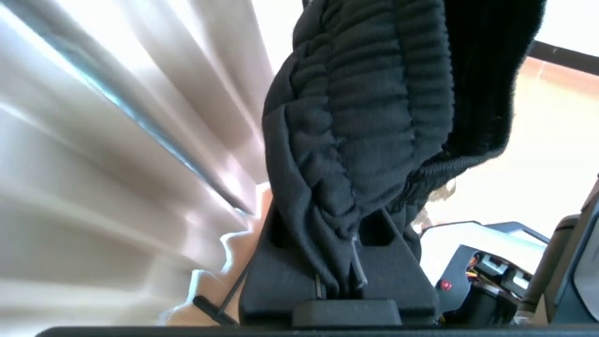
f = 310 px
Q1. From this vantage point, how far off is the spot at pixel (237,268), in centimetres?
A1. 128.1 centimetres.

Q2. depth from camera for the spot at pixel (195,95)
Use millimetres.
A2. 820 millimetres.

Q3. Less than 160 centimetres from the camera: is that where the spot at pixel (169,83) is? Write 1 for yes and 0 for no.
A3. 1

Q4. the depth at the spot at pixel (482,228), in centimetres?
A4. 95.8 centimetres.

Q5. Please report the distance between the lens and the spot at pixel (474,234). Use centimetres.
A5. 95.5 centimetres.

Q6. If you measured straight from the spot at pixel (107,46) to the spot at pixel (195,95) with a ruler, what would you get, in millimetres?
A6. 298 millimetres.

